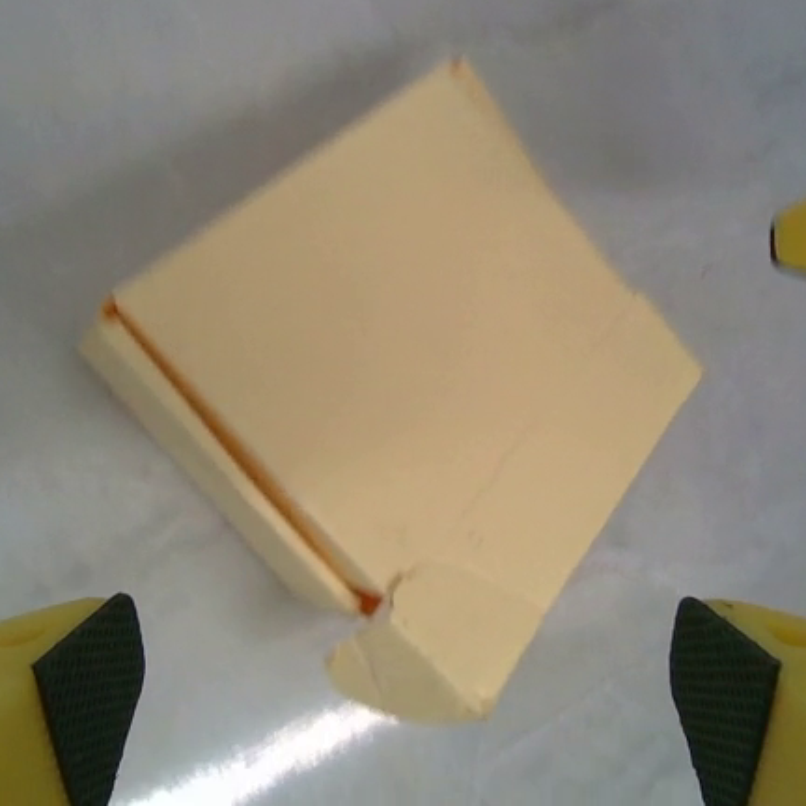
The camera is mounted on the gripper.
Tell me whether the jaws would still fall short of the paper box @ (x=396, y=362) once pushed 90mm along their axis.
yep

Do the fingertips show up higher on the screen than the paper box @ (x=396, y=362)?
nope

